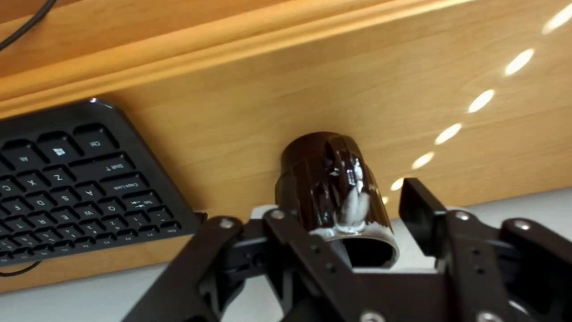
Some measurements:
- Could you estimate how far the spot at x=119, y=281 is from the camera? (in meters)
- around 0.376 m
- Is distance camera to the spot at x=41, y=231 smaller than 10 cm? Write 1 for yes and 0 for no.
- 0
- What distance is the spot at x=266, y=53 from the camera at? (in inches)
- around 7.3 in
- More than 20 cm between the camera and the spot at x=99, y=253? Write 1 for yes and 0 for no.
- 1
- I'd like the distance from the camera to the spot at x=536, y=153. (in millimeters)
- around 278 mm
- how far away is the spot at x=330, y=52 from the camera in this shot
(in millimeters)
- around 188 mm
